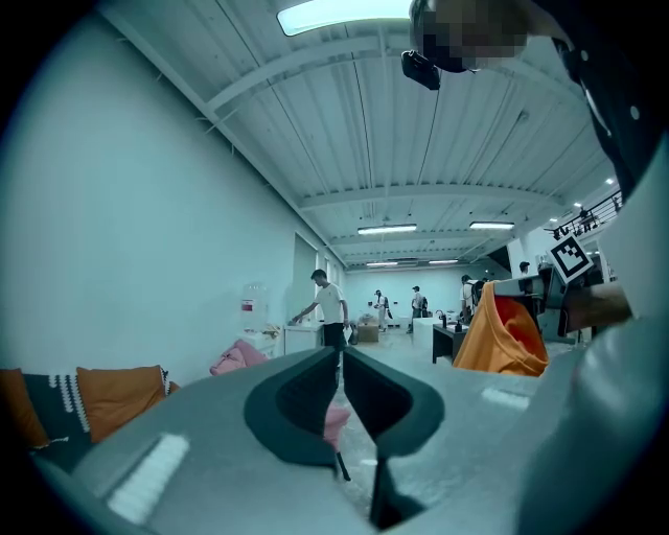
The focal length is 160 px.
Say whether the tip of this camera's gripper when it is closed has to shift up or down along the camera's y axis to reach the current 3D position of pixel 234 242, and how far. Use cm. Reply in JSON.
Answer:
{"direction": "up", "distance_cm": 32.9}

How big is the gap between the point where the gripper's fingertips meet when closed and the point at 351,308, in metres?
5.272

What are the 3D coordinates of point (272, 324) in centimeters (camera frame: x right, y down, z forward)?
(-59.2, 51.2, 136.6)

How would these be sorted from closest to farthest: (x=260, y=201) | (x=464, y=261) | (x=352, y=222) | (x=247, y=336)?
(x=247, y=336), (x=260, y=201), (x=352, y=222), (x=464, y=261)

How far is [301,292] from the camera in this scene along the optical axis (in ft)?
9.927

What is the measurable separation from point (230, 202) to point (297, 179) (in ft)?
3.550

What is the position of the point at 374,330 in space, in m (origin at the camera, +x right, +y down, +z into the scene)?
(1.063, 1.681, 4.098)

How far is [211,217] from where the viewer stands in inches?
46.62

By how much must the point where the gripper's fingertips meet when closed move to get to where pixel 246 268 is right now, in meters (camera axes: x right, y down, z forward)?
(-0.991, -0.070, 1.483)

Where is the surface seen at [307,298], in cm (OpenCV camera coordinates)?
(-60.1, 61.7, 330.9)

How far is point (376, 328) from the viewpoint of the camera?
4.104 meters

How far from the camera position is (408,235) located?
382.1 cm

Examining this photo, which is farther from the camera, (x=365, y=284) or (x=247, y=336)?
(x=365, y=284)

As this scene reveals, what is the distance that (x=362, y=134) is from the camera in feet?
4.575

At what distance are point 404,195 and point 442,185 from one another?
68.2 cm

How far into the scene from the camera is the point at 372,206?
2805 millimetres

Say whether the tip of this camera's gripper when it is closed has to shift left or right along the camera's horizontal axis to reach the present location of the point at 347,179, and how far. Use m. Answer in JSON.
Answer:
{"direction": "right", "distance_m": 0.162}

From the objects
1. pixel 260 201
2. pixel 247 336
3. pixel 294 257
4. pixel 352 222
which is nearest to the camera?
pixel 247 336

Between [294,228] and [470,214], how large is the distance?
3.750 metres

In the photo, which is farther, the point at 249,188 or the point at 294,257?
the point at 294,257

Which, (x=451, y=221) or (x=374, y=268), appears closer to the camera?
(x=451, y=221)

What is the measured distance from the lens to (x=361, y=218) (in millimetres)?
3268

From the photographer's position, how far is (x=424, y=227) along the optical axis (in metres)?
3.523

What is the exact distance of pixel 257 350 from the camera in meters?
1.059

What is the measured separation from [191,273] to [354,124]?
2.051m

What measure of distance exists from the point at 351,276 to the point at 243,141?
4645 mm

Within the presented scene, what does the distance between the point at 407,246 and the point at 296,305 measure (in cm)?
359.7
